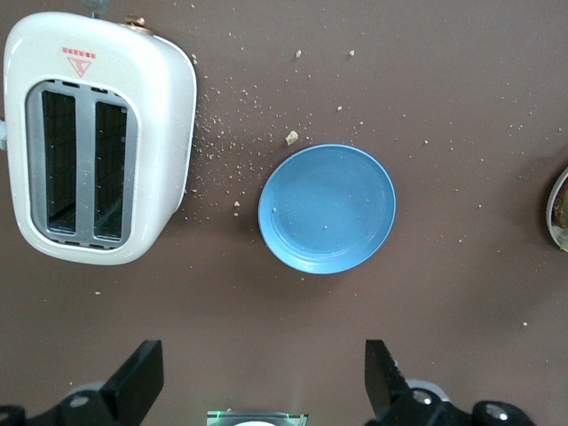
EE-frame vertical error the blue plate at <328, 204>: 2.0 inches up
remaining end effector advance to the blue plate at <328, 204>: 13.6 inches
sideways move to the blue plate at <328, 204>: 2.8 inches to the right
